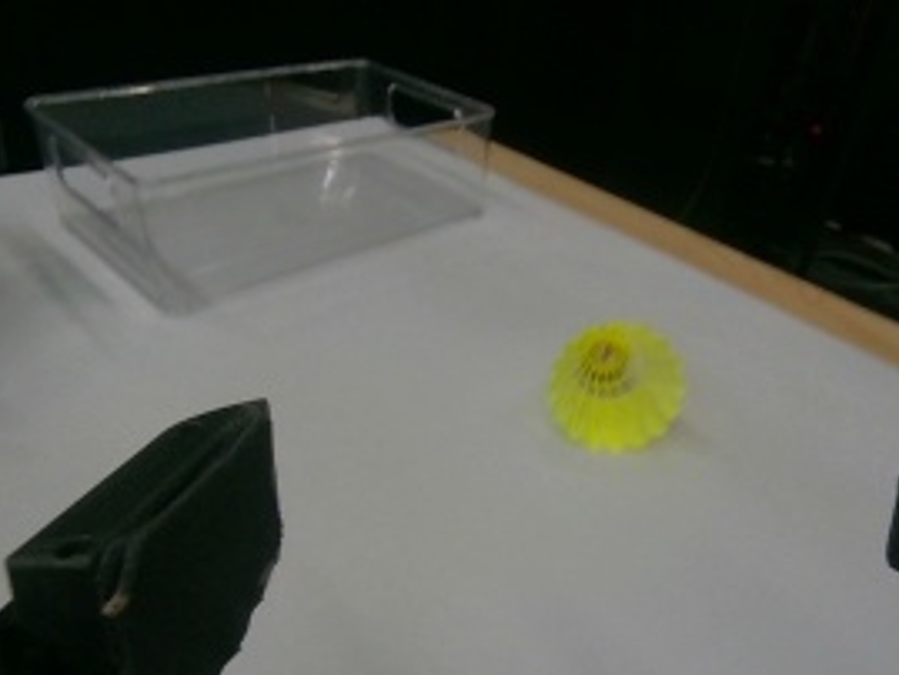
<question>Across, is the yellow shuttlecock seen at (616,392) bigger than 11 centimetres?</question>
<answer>Nope</answer>
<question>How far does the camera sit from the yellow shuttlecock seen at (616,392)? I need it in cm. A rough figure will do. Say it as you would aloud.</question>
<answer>Thirty-six centimetres</answer>
